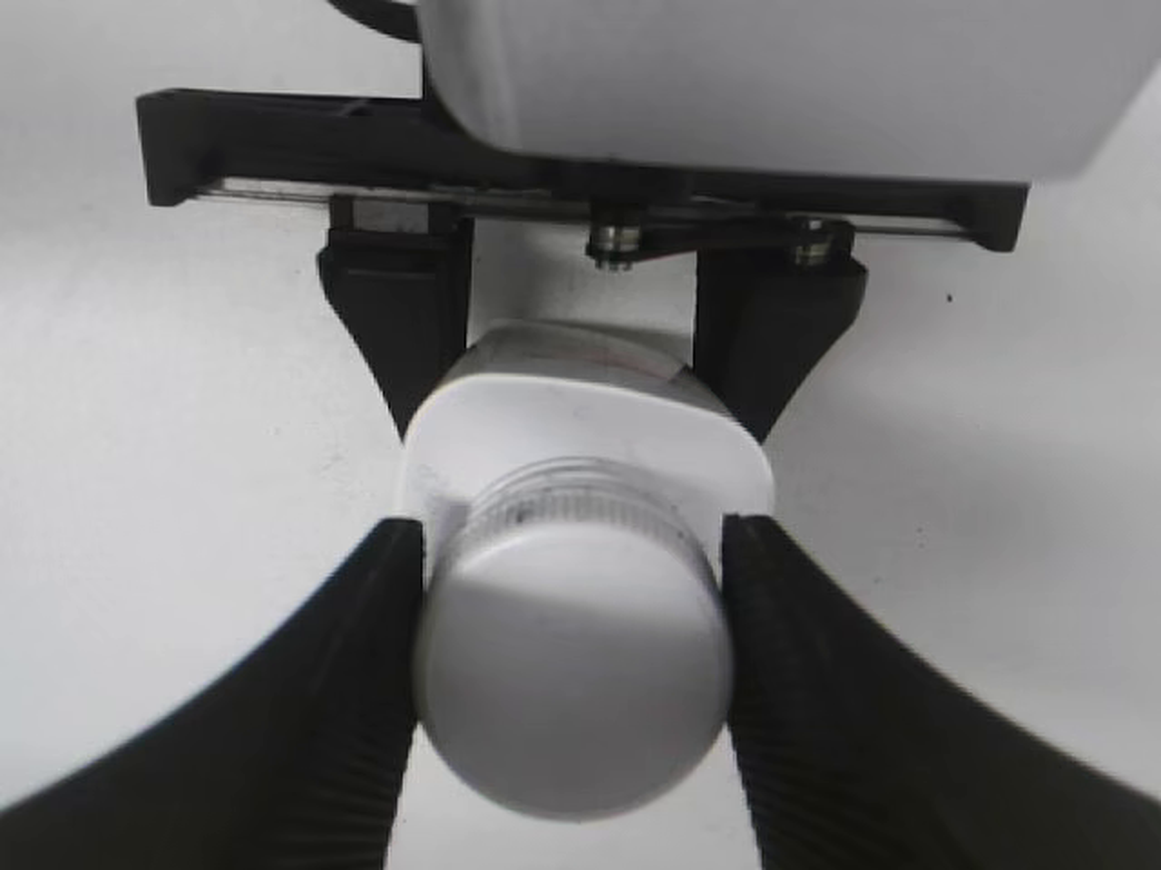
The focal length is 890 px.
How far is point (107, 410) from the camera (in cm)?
22.5
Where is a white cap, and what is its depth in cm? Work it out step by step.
Position in the image: (574, 666)
Edges: (555, 466), (587, 816)
Size in the image = sqrt((587 - 555)**2 + (816 - 466)**2) = 351 px
Physical size ~ 4.3 cm
Distance from the camera = focal length * physical size / size in the image = 890 * 4.3 / 351 = 10.9 cm
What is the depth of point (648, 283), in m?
0.211
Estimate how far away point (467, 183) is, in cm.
14.7
